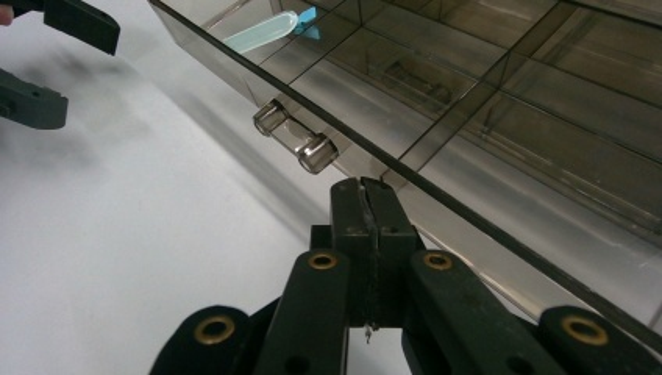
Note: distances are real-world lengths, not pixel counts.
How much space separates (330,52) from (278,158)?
3.41 inches

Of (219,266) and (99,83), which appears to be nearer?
(219,266)

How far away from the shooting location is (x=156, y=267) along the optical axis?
0.151 m

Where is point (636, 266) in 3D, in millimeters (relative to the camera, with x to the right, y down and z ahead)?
(112, 29, 124)

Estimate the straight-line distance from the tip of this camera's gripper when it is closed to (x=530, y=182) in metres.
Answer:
0.087

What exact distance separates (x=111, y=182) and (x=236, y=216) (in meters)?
0.079

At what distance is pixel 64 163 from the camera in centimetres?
19.5

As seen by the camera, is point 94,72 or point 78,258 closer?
point 78,258

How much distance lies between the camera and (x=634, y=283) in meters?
0.121

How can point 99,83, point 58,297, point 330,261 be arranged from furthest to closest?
point 99,83, point 58,297, point 330,261

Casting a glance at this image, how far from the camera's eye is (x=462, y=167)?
157 millimetres

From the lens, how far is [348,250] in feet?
0.246

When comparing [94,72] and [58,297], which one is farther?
[94,72]

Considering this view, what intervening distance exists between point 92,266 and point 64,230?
0.031m

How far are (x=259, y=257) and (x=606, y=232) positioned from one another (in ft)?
0.459

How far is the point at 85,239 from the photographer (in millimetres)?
164

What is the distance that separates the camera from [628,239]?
0.129 meters

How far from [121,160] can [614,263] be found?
0.236 m

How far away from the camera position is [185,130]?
0.195 m

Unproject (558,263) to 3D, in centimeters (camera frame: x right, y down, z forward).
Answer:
(8.7, 2.9, 12.8)

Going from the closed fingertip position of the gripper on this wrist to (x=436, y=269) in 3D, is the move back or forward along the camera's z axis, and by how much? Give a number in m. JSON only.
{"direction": "back", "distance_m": 0.046}

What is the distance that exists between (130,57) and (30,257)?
151mm

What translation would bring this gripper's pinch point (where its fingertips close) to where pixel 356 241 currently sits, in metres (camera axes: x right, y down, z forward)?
(-0.003, 0.005, -0.038)

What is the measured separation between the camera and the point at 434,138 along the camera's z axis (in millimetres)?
167

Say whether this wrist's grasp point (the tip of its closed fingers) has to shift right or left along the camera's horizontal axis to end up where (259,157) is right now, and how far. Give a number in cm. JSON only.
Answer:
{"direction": "left", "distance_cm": 4.6}

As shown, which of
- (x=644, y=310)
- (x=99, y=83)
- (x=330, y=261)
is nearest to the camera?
(x=330, y=261)

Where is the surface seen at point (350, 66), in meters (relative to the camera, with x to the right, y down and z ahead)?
(0.012, -0.073, 0.206)
